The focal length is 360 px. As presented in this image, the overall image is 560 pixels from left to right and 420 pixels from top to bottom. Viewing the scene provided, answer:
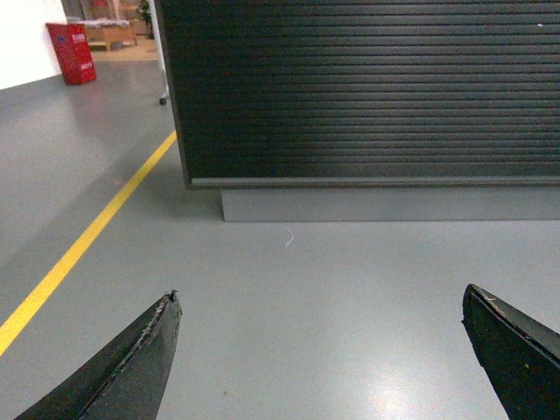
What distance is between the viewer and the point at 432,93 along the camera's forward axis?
95.5 centimetres

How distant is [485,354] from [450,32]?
1.006 metres

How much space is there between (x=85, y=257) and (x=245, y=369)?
63.9 centimetres

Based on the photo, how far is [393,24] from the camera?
2.870 feet

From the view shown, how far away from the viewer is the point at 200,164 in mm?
1067

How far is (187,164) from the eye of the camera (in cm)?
107.1

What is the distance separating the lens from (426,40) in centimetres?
89.2

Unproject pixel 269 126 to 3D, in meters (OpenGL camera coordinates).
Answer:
(-0.055, 0.258, -1.003)

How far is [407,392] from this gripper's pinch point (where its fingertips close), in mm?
706

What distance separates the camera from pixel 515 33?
883 mm

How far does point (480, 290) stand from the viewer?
94 millimetres

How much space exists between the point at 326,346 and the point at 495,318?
743mm

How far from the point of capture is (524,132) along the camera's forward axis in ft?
3.298

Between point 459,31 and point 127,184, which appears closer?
point 459,31

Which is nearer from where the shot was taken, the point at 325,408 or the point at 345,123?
the point at 325,408

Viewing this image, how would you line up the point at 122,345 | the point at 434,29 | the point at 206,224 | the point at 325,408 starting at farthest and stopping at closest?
the point at 206,224 → the point at 434,29 → the point at 325,408 → the point at 122,345

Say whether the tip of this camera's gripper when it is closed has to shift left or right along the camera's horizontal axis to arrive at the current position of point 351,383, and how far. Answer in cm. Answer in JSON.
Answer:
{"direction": "right", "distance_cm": 11.8}

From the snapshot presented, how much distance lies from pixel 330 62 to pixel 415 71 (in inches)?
8.94

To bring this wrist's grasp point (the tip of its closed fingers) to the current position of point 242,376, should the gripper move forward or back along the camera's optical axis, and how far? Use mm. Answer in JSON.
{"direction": "forward", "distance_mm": 615}

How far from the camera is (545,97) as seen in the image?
3.141 feet

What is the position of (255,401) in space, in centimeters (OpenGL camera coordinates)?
(-6.3, -35.6, -67.3)

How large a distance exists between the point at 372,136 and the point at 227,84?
1.415ft

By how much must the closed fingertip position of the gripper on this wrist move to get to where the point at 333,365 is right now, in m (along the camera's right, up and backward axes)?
(0.087, -0.292, -0.639)

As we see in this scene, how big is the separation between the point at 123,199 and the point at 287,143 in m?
0.730

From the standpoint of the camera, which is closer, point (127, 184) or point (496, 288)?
point (496, 288)

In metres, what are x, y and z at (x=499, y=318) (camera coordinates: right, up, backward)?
(0.050, -0.024, -0.084)

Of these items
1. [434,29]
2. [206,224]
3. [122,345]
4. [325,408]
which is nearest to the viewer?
[122,345]
